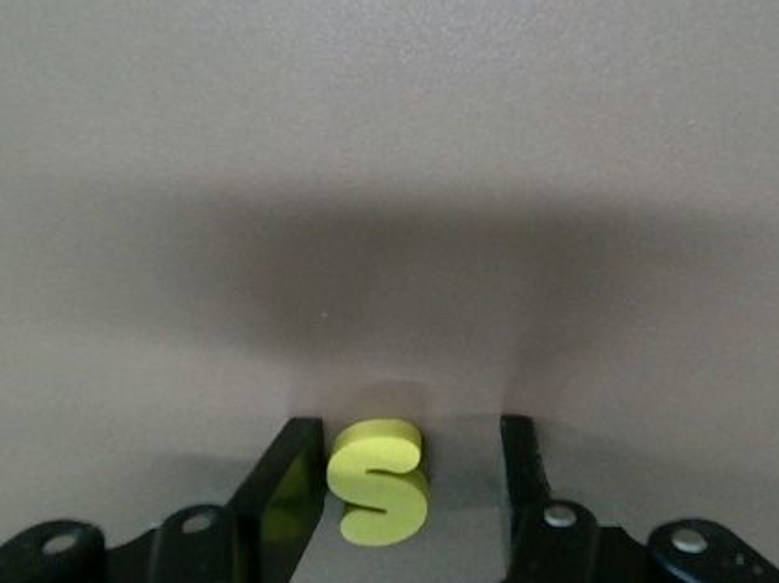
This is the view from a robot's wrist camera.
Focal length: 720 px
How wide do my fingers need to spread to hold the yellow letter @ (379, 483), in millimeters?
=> 19
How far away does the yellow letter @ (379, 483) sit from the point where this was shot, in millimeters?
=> 147
